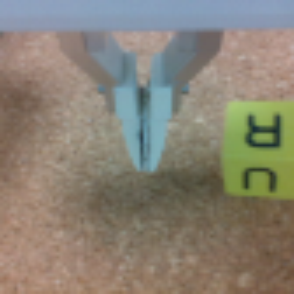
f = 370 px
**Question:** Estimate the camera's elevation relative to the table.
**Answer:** 6.8 inches

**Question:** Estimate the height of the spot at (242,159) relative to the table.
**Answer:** 1.3 inches

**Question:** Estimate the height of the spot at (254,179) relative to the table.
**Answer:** 0.7 inches

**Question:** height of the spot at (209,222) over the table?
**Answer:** 0.0 inches

